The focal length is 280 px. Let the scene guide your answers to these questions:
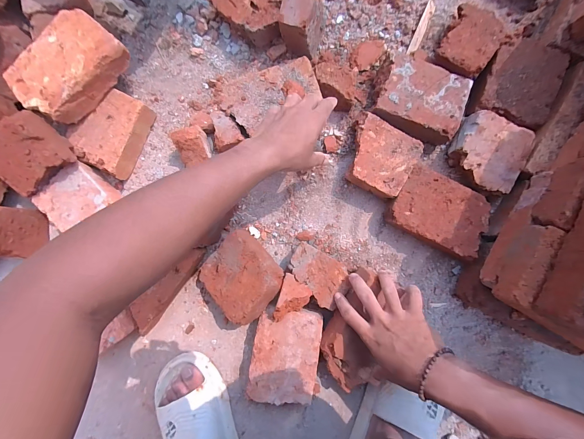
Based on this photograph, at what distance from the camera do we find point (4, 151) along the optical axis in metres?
0.432

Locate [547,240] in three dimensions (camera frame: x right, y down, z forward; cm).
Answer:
(30.4, 2.5, 33.0)

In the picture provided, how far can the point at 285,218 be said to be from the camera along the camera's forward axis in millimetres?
506

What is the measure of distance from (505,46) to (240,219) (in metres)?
0.516

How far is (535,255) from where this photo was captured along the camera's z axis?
331mm

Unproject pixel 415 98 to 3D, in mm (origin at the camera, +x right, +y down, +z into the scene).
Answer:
(197, -192, 441)

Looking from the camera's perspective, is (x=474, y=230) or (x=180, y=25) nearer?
(x=474, y=230)

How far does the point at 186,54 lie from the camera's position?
521 millimetres

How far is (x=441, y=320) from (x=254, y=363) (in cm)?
32.5

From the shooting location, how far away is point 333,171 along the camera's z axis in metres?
0.502

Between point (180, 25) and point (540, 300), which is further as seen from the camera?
point (180, 25)

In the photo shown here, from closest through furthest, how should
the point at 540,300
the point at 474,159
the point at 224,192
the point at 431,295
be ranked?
the point at 224,192 < the point at 540,300 < the point at 474,159 < the point at 431,295

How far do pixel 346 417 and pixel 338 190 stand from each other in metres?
0.400

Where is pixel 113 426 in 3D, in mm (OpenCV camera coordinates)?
(-326, 377, 506)

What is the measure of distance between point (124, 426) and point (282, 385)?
31.8cm

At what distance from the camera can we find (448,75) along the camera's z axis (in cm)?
44.8

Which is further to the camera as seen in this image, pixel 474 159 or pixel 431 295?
pixel 431 295

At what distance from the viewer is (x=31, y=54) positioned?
42.9 centimetres

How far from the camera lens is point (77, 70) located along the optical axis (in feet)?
1.395

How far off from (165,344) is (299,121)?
0.455 m

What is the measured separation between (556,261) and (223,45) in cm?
60.3

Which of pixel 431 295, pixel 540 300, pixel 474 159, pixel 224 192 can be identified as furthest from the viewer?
pixel 431 295

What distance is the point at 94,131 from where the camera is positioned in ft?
1.568
